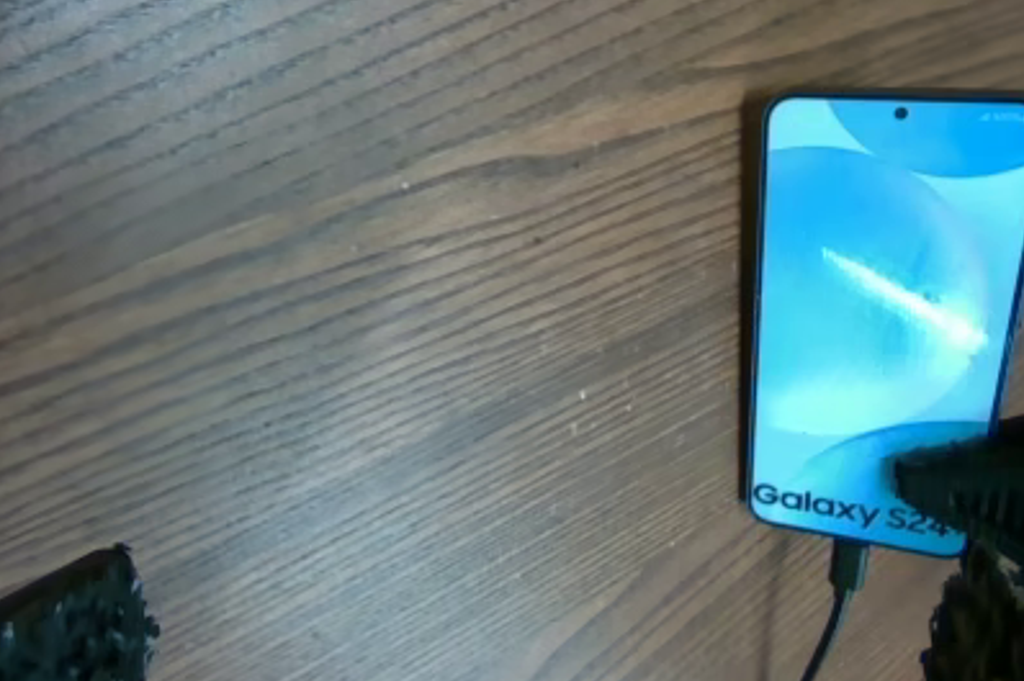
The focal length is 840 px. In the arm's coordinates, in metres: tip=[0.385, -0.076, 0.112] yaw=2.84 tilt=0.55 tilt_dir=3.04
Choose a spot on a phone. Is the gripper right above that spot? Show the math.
Phone: pixel (901, 173)
Going straight down, the gripper lands at: (286, 292)
Gap right in the picture ≈ 0.164 m
Gap up in the picture ≈ 0.019 m
Picture right, in the arm's axes = (cos(yaw), sin(yaw)) = (cos(2.84), sin(2.84)) = (-0.955, 0.297)
Picture up, in the arm's axes = (-sin(yaw), cos(yaw)) = (-0.297, -0.955)
Move = gap right × picture right + gap up × picture up = 0.164 × (-0.955, 0.297) + 0.019 × (-0.297, -0.955) = (-0.162, 0.031) m
New position = tip + move = (0.385, -0.076) + (-0.162, 0.031) = (0.223, -0.045) m
Distance to move = √((-0.162)² + 0.031²) = 0.165 m
Lined up (within 0.02 m)? 0.165 ≥ 0.02, so no
